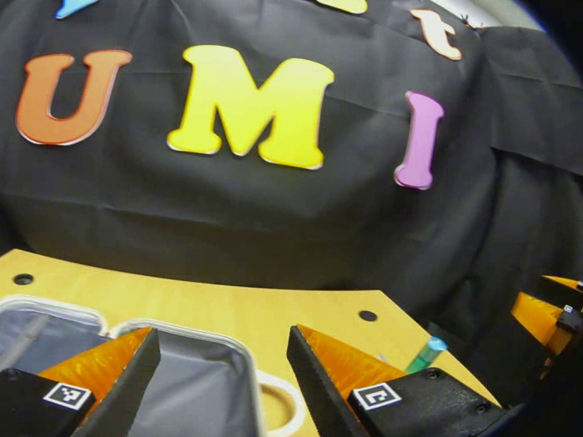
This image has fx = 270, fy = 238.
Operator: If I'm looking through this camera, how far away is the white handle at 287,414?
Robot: Approx. 270 mm.
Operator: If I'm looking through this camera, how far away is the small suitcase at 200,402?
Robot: Approx. 256 mm.
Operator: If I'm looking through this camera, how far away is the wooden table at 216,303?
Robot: Approx. 533 mm.
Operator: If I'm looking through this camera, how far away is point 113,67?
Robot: Approx. 411 mm.
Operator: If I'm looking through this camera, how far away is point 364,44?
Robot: Approx. 553 mm.
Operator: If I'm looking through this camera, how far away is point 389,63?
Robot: Approx. 584 mm.
